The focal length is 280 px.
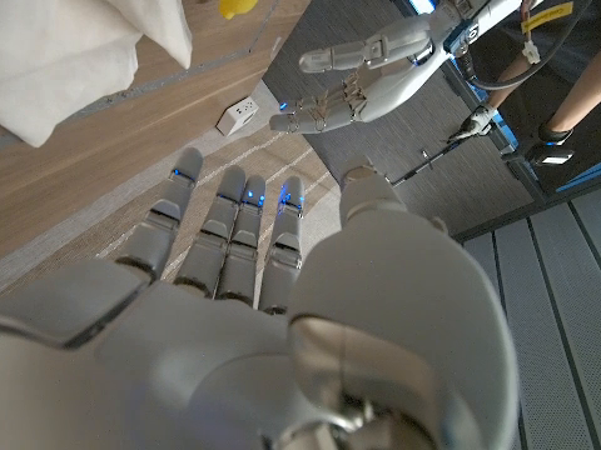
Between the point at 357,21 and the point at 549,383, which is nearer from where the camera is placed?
the point at 549,383

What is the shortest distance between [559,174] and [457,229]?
0.650m

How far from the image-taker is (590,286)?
4.715ft

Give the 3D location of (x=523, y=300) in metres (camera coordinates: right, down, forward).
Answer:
(1.171, 0.376, 1.607)

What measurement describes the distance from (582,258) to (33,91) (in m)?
2.149

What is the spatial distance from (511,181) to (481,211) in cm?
27.0

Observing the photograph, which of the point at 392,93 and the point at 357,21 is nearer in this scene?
the point at 392,93

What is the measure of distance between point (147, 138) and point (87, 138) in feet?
0.534

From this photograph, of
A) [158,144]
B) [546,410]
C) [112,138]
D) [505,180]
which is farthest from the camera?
[505,180]

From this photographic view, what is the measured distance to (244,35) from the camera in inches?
22.37

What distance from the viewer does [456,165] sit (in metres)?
2.076

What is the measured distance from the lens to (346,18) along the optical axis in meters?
1.821

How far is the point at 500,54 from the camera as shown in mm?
1627

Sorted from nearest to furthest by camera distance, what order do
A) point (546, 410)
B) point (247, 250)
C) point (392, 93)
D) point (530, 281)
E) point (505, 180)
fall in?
point (247, 250), point (392, 93), point (546, 410), point (530, 281), point (505, 180)

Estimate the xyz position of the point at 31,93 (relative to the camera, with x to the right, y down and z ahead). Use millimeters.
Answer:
(-257, -117, 242)

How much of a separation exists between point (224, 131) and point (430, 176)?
1.783 meters

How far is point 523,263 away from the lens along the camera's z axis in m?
1.790

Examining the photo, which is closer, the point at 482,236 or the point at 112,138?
the point at 112,138

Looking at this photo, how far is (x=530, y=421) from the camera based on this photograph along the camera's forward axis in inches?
46.53

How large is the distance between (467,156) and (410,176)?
371 mm

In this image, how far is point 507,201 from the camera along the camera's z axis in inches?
82.50

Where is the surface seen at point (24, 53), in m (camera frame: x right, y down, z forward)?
(-0.221, -0.127, 0.203)

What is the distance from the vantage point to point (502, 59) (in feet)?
5.366
